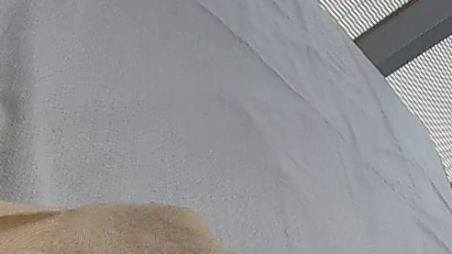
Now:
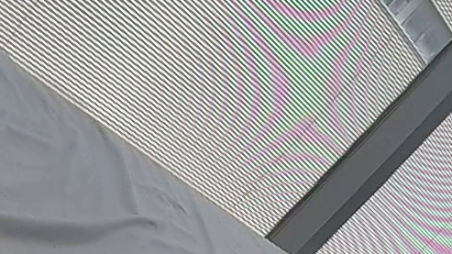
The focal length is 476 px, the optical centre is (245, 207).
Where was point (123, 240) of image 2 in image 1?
out of view
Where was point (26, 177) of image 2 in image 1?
out of view
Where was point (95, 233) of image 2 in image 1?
out of view
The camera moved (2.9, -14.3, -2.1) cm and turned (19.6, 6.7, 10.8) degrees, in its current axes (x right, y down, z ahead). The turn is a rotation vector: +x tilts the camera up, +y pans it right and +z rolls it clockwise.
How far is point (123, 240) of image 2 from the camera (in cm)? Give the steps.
In image 1: out of view, so can't triangulate
Depth ≈ 70.3 cm
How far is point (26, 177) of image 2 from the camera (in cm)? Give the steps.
In image 1: out of view, so can't triangulate
Depth ≈ 62.3 cm
